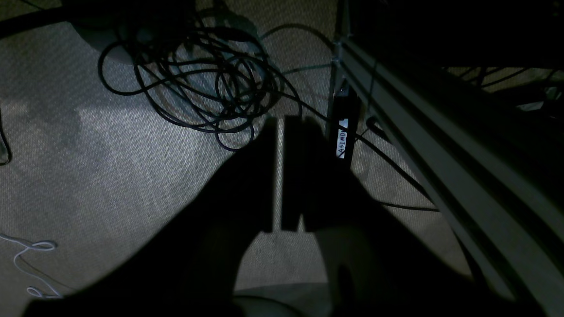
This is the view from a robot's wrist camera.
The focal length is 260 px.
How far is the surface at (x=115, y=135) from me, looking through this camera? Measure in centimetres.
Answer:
Close to 77.3 centimetres.
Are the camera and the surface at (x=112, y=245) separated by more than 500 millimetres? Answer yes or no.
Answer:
yes
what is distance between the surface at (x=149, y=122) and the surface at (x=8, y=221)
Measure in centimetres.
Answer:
72.1 centimetres or so.
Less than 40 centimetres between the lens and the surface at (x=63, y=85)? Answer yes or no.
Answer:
no
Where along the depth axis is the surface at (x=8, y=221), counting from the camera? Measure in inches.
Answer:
Looks like 38.0 inches.
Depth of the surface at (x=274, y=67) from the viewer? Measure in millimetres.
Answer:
669 millimetres, roughly.
